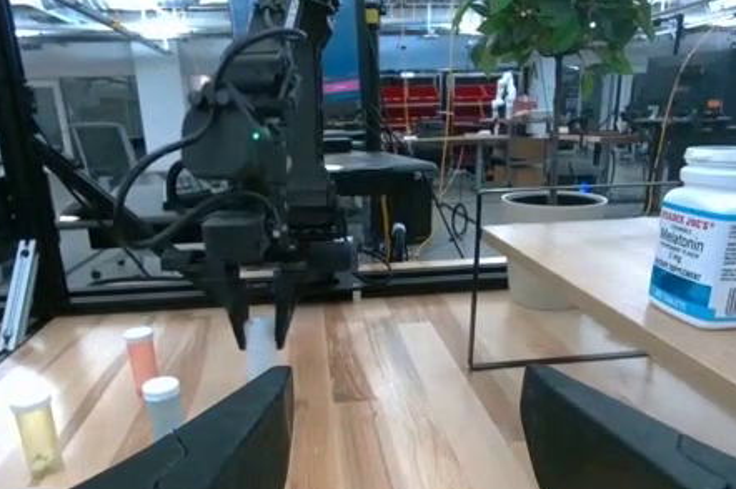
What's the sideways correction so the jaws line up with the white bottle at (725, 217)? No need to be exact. Right 6 inches.
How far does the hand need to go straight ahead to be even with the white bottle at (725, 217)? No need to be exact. 6 inches.
